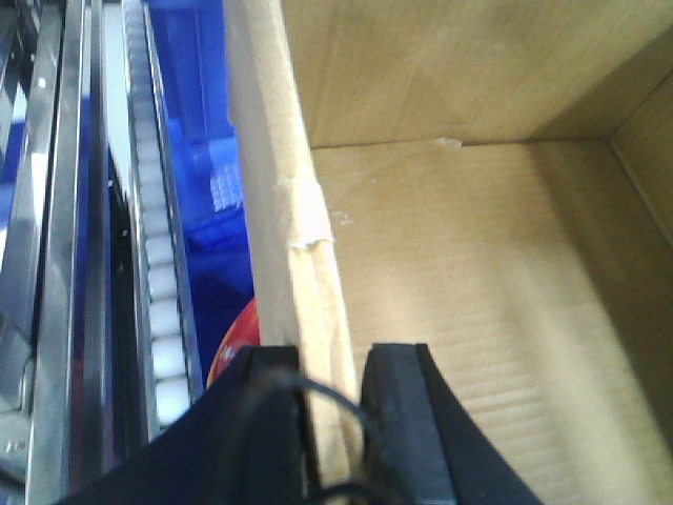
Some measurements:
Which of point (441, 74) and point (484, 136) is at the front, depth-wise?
point (441, 74)
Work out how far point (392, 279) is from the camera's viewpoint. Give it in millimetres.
340 mm
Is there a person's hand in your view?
No, there's no hand in view.
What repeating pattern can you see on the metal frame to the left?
A row of white rollers runs along it.
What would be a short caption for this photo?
Gripper at a box's edge
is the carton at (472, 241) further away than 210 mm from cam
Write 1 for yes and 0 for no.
1
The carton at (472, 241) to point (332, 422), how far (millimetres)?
273 mm
